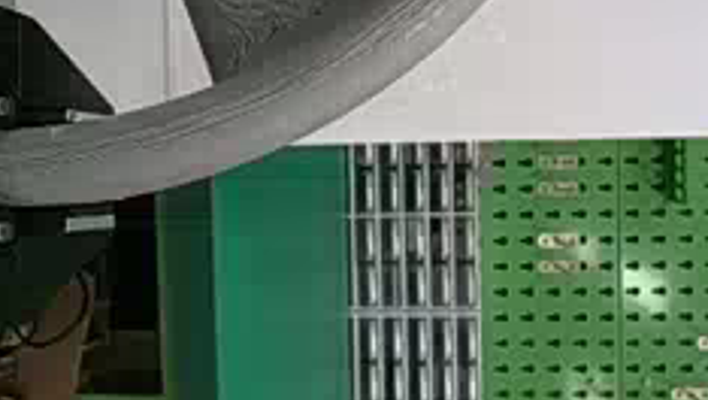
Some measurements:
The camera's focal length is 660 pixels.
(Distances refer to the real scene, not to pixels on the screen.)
I want to know how far the point at x=636, y=43 is from the point at x=183, y=234.
Answer:
296 mm.
In this image, is the point at x=437, y=156 over 600 mm away from the camera?
Answer:
Yes.
How far into the scene is the point at x=636, y=43, counting from the camera?
Answer:
369 mm.
Would you say the point at x=80, y=19 is behind the point at x=343, y=168, depth-wise, from the camera's view?
Answer:
No.
